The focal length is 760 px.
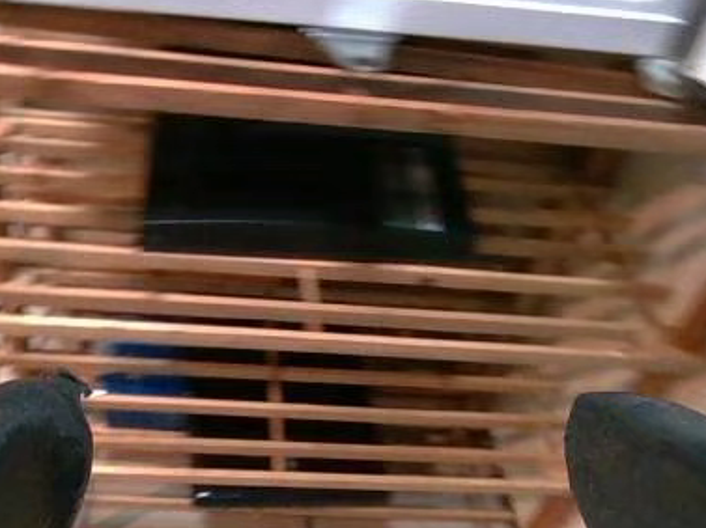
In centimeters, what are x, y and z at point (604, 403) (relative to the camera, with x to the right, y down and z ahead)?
(3.1, 1.8, 9.7)

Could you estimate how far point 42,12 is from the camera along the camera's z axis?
1.279ft

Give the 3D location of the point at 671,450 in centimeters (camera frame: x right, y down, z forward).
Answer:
(3.3, 1.9, 8.0)

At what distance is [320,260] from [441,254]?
86 millimetres

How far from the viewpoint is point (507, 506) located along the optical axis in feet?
2.792

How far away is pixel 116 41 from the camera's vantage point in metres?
0.395

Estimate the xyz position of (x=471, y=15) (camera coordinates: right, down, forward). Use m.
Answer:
(0.060, -0.127, 0.415)

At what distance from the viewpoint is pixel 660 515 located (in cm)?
8.1

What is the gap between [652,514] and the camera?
83 millimetres

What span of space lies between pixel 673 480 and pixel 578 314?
0.544 metres

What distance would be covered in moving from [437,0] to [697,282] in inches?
11.49

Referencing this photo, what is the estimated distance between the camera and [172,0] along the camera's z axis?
38.4 centimetres

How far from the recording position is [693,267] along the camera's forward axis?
0.559 meters

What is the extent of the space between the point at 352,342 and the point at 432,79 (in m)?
0.188

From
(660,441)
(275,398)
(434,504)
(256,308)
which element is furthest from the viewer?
(434,504)

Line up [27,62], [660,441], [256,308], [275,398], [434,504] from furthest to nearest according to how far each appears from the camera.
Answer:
1. [434,504]
2. [275,398]
3. [256,308]
4. [27,62]
5. [660,441]

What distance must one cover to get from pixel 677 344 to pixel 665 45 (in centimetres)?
23.9

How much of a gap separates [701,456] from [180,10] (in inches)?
14.34

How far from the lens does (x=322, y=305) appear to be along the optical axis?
1.716ft

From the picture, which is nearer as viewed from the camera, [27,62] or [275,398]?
[27,62]

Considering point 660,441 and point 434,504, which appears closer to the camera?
point 660,441

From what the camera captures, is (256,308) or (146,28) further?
(256,308)

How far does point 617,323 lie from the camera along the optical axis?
1.945 ft
